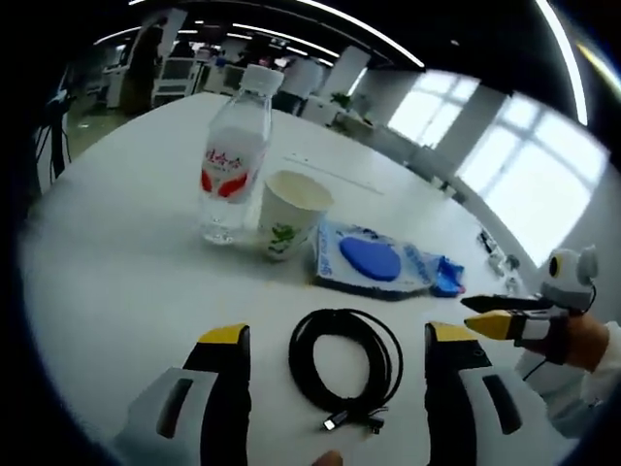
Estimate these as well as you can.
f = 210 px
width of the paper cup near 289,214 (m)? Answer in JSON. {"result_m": 0.058}
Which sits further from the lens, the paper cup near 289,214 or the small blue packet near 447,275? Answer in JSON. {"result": "small blue packet"}
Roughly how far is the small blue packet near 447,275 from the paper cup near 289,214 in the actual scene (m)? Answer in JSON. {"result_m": 0.356}
